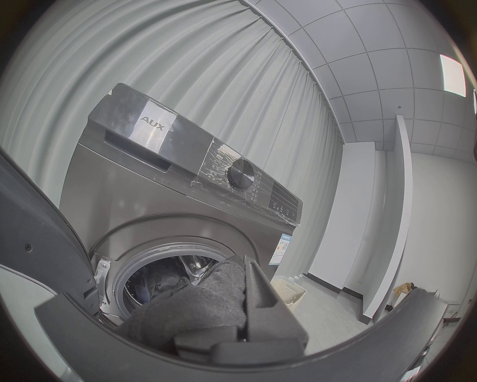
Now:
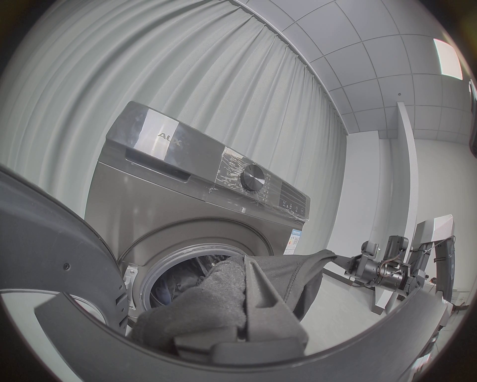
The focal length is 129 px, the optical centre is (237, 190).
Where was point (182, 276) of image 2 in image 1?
[163, 275]
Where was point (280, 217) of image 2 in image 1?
[269, 219]
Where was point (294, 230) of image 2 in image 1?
[283, 235]
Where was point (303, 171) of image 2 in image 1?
[297, 176]
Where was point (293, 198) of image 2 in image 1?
[285, 200]
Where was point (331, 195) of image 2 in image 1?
[324, 202]
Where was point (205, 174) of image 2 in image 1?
[188, 164]
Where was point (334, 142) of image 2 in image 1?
[330, 150]
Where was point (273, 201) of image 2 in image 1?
[262, 201]
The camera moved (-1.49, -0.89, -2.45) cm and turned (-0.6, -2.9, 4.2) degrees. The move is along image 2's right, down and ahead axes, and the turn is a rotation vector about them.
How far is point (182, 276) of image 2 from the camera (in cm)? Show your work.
Same point in image 1: (163, 275)
Lens distortion: too large to triangulate
Depth by eye ≈ 43.7 cm
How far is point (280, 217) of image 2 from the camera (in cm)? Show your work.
Same point in image 1: (269, 219)
Lens distortion: small
With the camera's turn undone = (269, 219) rotated by (0.6, 2.9, -4.2) degrees = (278, 215)
Disparity in x = 278 - 280 = -2 px, too small to triangulate
Depth by eye ≈ 35.2 cm
